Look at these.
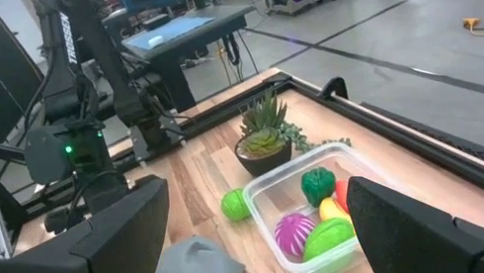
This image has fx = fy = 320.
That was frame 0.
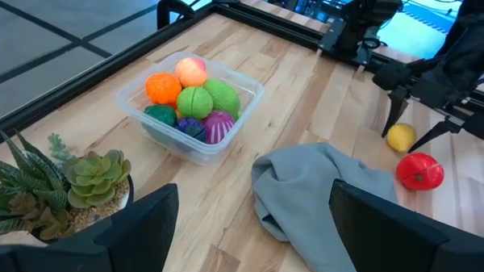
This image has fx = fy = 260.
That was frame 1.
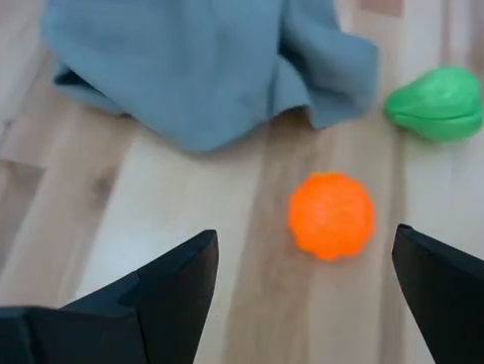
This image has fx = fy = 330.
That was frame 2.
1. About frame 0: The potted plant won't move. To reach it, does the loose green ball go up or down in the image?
Up
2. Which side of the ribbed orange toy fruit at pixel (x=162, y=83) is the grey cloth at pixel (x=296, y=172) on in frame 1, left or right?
Right
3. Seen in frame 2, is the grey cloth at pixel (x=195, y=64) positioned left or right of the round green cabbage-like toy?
Left
